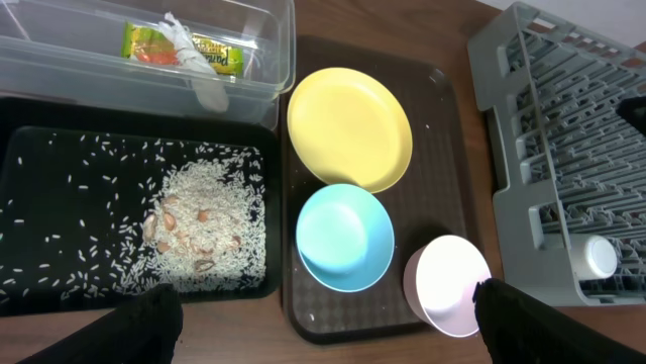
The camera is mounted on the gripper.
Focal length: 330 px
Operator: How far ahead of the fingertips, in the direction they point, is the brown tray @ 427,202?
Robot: 344 mm
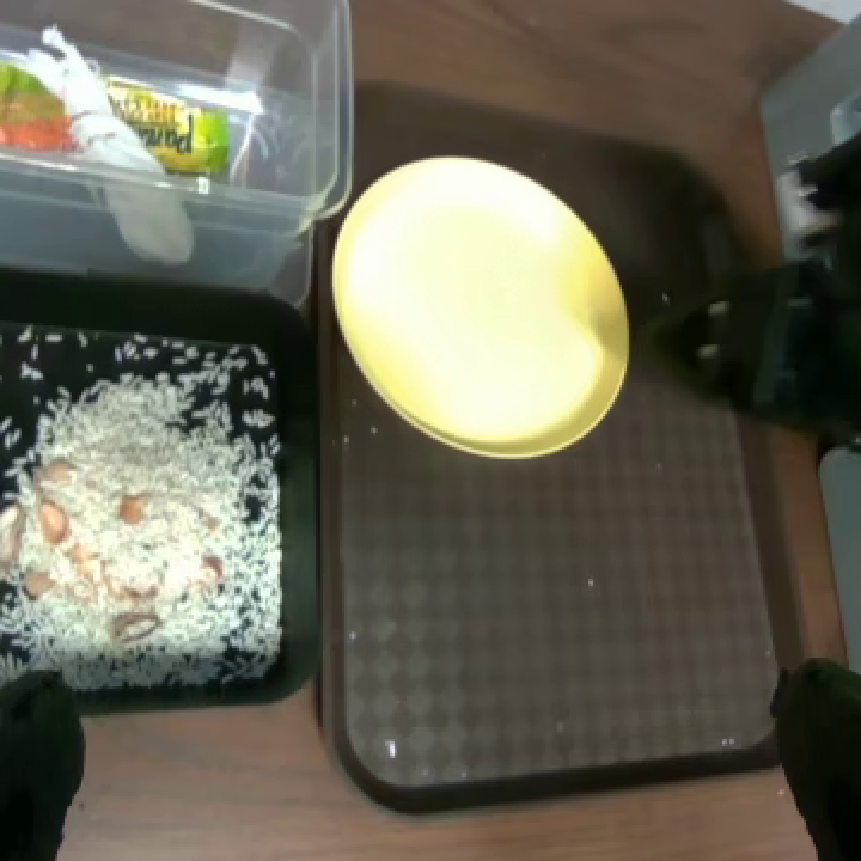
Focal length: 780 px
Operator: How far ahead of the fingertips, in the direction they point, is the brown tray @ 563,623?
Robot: 263 mm
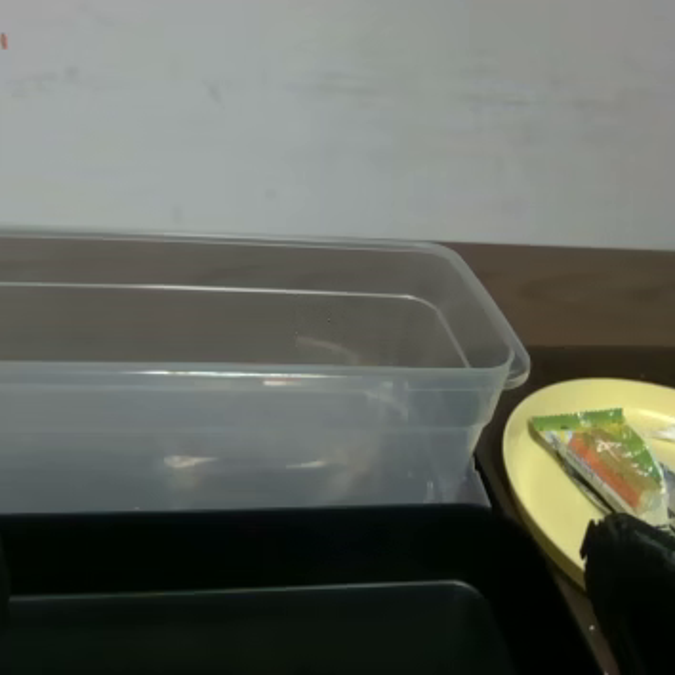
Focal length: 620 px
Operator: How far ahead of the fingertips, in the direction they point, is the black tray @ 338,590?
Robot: 123 mm
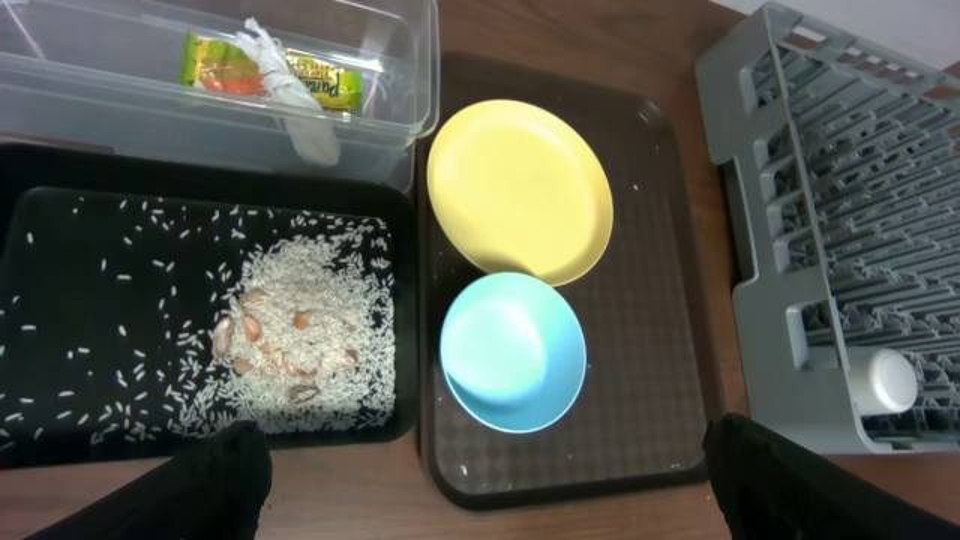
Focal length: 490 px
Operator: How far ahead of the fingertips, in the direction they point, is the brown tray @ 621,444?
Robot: 245 mm
